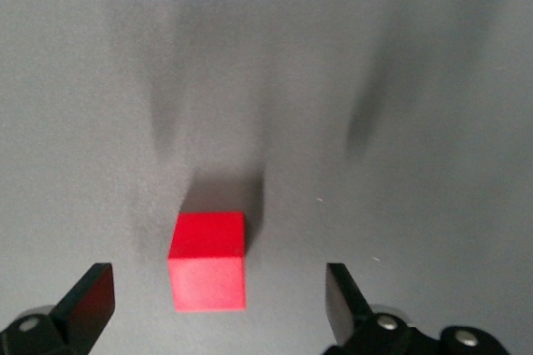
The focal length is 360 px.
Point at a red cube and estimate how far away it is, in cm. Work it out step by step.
Position in the image: (206, 259)
Edges: (205, 213), (207, 310)
Span in pixels = √((207 − 205)² + (310 − 213)²) = 97 px
Real span ≈ 4.7 cm
Distance from the camera = focal length × real span / span in pixels = 360 × 4.7 / 97 = 17.4 cm
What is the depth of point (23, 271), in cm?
21.1
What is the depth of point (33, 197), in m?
0.189
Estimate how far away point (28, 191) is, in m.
0.187
